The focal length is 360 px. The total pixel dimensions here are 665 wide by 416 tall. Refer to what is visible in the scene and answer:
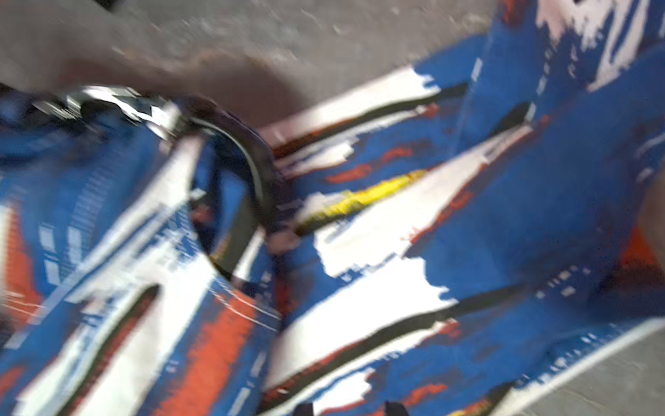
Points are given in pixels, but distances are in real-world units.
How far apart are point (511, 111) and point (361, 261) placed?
12.6 cm

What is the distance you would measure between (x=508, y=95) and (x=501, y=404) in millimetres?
168

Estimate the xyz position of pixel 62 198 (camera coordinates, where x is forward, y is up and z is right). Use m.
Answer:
(0.219, 0.005, -0.158)

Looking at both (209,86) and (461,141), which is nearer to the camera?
(461,141)

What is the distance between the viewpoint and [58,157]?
23.0 centimetres

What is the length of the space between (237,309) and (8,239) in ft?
0.475

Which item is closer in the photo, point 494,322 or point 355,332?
point 494,322

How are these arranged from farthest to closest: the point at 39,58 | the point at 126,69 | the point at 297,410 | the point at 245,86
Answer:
the point at 39,58, the point at 126,69, the point at 245,86, the point at 297,410

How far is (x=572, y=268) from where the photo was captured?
18.6cm

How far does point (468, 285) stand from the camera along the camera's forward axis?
19.6 centimetres

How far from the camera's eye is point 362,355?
0.208m

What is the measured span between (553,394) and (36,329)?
284 millimetres

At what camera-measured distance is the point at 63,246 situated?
216 millimetres

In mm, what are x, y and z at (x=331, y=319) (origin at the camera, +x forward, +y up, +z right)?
(218, -63, 0)

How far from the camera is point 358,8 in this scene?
0.279 meters

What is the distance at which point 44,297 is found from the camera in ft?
0.706

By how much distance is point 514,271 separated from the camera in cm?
19.1

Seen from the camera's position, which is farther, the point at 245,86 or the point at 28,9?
the point at 28,9

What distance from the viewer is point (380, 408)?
201 mm

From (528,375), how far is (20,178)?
12.23 inches

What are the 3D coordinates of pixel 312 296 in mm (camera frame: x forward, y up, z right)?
(225, -52, -12)

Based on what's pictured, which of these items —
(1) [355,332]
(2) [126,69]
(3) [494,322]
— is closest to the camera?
(3) [494,322]

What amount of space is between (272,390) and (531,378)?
14.6 centimetres
